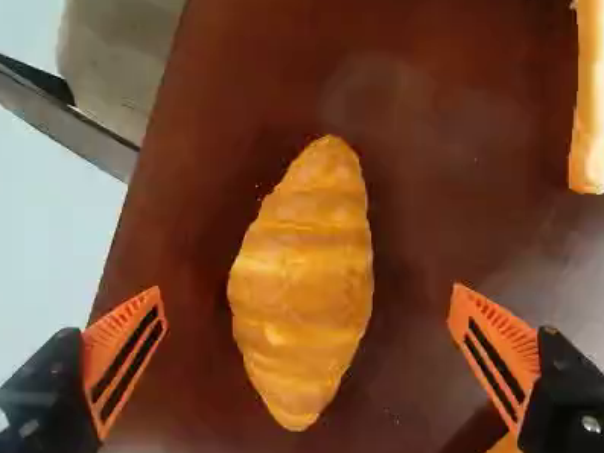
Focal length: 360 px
closer to camera: the croissant located at (305, 283) or pixel (528, 405)? Answer: pixel (528, 405)
Quick one: how much further out is pixel (200, 450) than pixel (85, 353), in centimeters? Answer: 8
What's the length of the vector from pixel (528, 405) to the croissant located at (305, 283), in centimeters? Answer: 9
I need to know if pixel (516, 310) is closer than 30 cm to the camera. Return a boolean. Answer: true
So how far away from us is pixel (136, 335) in this picture, in centimeters? Answer: 15
Next, the distance between pixel (85, 353) and pixel (516, 310). Answer in centimeters. Answer: 20
how far is pixel (200, 450) from pixel (136, 335) in real life
Answer in centimeters. Answer: 10
